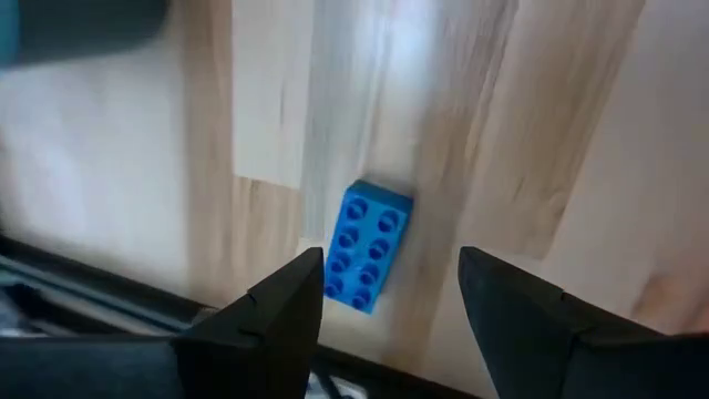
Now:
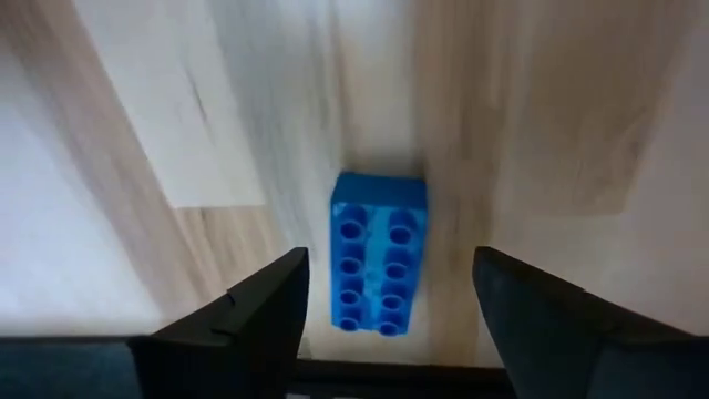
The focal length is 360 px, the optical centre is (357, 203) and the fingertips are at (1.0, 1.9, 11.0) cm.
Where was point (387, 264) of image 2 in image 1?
[371, 246]
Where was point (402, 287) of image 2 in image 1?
[376, 268]
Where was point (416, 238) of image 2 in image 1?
[395, 230]
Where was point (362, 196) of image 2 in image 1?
[368, 195]
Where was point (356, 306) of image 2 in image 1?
[340, 276]
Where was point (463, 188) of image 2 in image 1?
[438, 212]
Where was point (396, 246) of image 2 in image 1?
[381, 235]
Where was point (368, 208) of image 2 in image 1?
[370, 203]
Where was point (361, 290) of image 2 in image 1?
[347, 265]
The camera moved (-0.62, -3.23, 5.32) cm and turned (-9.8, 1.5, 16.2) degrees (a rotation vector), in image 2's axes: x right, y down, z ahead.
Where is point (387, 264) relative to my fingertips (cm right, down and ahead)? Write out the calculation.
In image 1: (371, 246)
Lens distortion: small
Corrected for the turn = (371, 246) rotated by (9.8, -1.5, -16.2) degrees = (364, 181)
Disparity in y = 181 - 264 = -83 px
Pixels from centre = 181 - 203 = -22 px
Depth = (focal length · move down - pixels from centre · move ahead) / disparity = (360 · (-3.23) - (-22) · 5.32) / (-83) = (-1162.8 - (-117.04)) / (-83) = -1045.76 / (-83) = 12.6 cm
Right of the camera = (x - centre x) · depth / focal length = (387 - 357) · 12.6 / 360 = 1.1 cm
Down from the camera = (y - centre y) · depth / focal length = (264 - 203) · 12.6 / 360 = 2.1 cm
Offset = (right, down, depth) - fingertips = (1.1, 2.1, 12.6) - (1.0, 1.9, 11.0) = (0.1, 0.2, 1.6) cm
Between the fingers? maybe
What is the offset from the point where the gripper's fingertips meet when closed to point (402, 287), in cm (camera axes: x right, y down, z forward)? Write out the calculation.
In image 1: (376, 268)
Lens distortion: small
Corrected for the turn = (376, 268) rotated by (9.8, -1.5, -16.2) degrees = (375, 200)
Disparity in y = 200 - 287 = -87 px
Pixels from centre = 200 - 203 = -3 px
Depth = (focal length · move down - pixels from centre · move ahead) / disparity = (360 · (-3.23) - (-3) · 5.32) / (-87) = (-1162.8 - (-15.96)) / (-87) = -1146.84 / (-87) = 13.2 cm
Right of the camera = (x - centre x) · depth / focal length = (402 - 357) · 13.2 / 360 = 1.6 cm
Down from the camera = (y - centre y) · depth / focal length = (287 - 203) · 13.2 / 360 = 3.1 cm
Offset = (right, down, depth) - fingertips = (1.6, 3.1, 13.2) - (1.0, 1.9, 11.0) = (0.6, 1.2, 2.2) cm
Between the fingers? no
